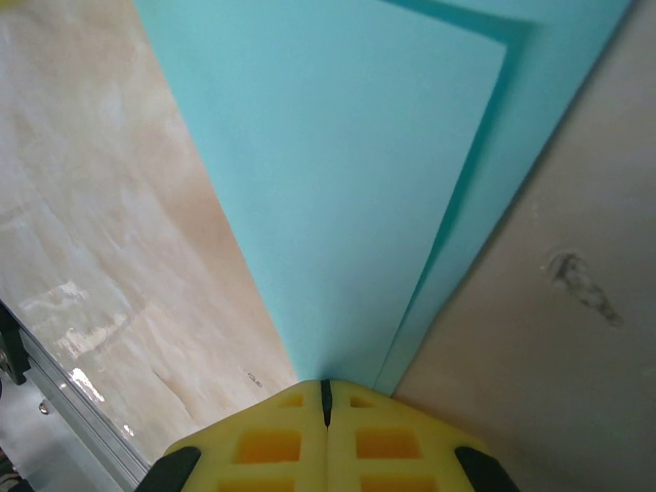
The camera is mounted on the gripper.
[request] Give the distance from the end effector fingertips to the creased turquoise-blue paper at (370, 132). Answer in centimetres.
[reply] Distance from the fingertips to the creased turquoise-blue paper: 6.2 cm.
